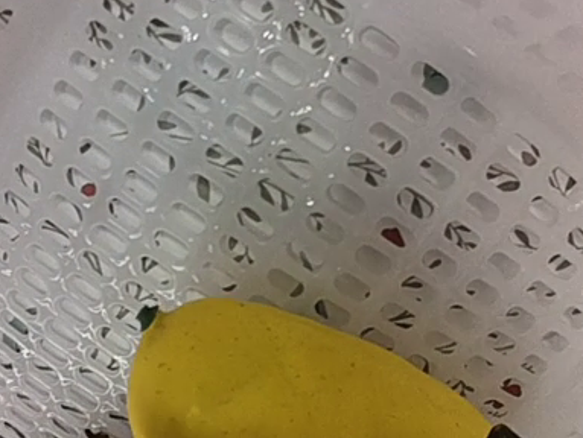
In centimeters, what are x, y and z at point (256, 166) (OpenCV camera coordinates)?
(-0.9, -1.4, 13.5)

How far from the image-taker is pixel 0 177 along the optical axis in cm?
14.1

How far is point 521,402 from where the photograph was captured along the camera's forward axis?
0.149 m

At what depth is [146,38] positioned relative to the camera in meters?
0.128

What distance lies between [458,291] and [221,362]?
72mm

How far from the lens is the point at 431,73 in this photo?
0.126 m

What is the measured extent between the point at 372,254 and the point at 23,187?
4.10 inches

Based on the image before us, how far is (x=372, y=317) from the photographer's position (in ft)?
0.475

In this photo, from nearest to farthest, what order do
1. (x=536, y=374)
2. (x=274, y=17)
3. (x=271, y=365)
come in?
(x=271, y=365) < (x=274, y=17) < (x=536, y=374)

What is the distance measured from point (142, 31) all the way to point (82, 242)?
2.49 inches

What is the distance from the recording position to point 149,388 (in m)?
0.104

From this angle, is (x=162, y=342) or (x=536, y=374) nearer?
(x=162, y=342)

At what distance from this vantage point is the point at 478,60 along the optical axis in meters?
0.123

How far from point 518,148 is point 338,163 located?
4.9 centimetres

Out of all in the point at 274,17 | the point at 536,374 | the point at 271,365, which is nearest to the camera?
the point at 271,365

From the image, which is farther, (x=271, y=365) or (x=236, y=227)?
(x=236, y=227)

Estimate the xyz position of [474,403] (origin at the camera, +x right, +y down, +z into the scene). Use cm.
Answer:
(5.8, 5.9, 15.1)

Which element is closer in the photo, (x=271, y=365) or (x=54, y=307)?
(x=271, y=365)

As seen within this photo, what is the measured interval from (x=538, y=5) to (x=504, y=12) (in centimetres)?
1.1

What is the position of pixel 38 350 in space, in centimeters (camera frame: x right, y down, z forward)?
(-8.5, 4.5, 15.7)

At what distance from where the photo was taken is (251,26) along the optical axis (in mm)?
126

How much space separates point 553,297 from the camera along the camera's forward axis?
0.139m

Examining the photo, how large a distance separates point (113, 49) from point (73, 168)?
0.036 meters
